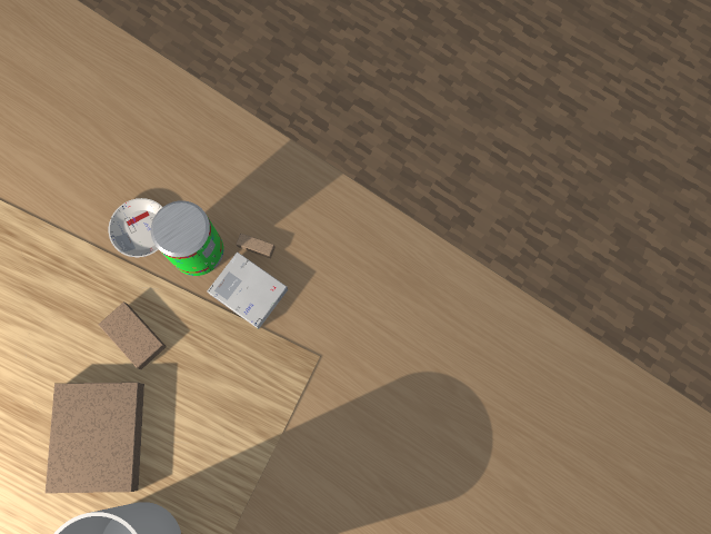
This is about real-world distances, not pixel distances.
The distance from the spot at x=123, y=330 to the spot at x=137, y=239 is 13.4 cm.
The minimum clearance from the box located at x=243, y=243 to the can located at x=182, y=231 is 1.9 cm.
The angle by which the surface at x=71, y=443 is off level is 0 deg.
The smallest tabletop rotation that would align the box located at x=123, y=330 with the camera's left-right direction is 46 deg.
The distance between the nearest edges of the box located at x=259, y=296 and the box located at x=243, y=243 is 1.1 cm.
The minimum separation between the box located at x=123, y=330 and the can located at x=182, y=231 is 8.1 cm.
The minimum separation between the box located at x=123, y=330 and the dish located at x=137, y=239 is 6.4 cm.
